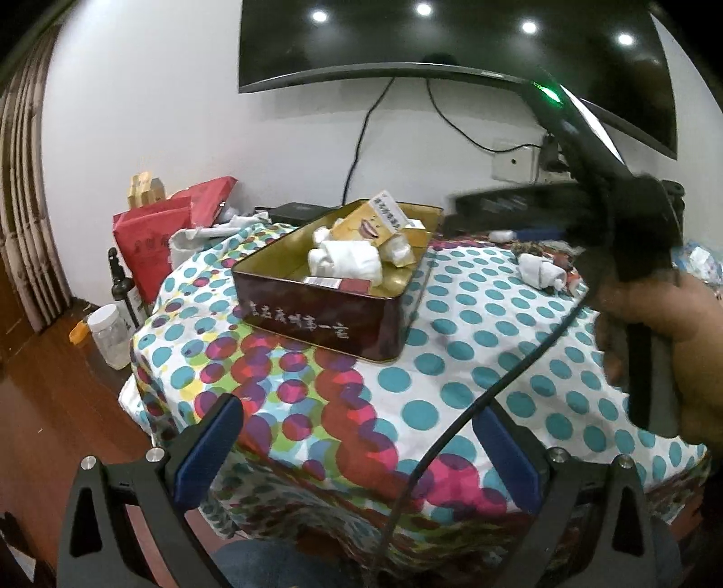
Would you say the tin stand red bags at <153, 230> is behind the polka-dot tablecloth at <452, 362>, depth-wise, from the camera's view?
yes
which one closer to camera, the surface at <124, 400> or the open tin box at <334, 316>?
the open tin box at <334, 316>
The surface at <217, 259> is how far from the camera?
40.1 cm
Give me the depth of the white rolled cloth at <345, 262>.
25.8 cm
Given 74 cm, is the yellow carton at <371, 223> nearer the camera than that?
yes
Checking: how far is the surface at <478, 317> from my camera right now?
26.3 cm
